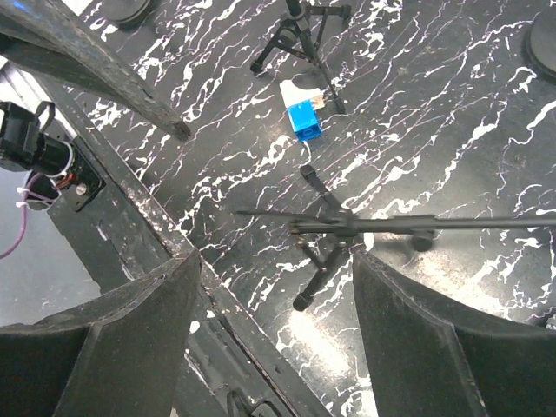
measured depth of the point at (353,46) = 0.475m
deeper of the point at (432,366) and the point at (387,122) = the point at (387,122)
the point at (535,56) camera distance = 0.386m
